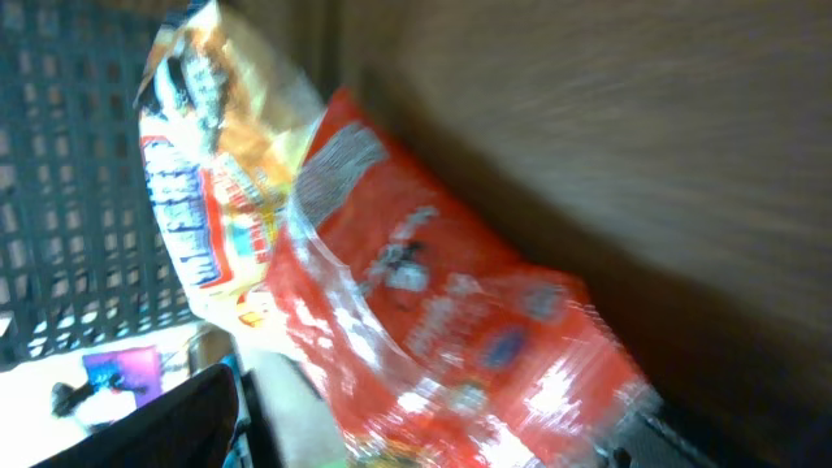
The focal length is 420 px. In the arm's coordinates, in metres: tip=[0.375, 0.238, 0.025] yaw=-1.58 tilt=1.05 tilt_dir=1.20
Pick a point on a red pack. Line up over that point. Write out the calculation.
Red pack: at (469, 371)
Spot straight below the gripper: (460, 373)
Error right in the picture ≈ 0.001 m
Error up in the picture ≈ 0.001 m
Picture right, in the arm's axes = (cos(yaw), sin(yaw)) = (cos(-1.58), sin(-1.58)) = (-0.009, -1.000)
Picture up, in the arm's axes = (-sin(yaw), cos(yaw)) = (1.000, -0.009)
Move = error right × picture right + error up × picture up = 0.001 × (-0.009, -1.000) + 0.001 × (1.000, -0.009) = (0.001, -0.001) m
Target = tip + move = (0.375, 0.238) + (0.001, -0.001) = (0.376, 0.237) m
Length of the move = √(0.001² + (-0.001)²) = 0.001 m
Lined up before moving (within 0.02 m)? 0.001 < 0.02, so yes
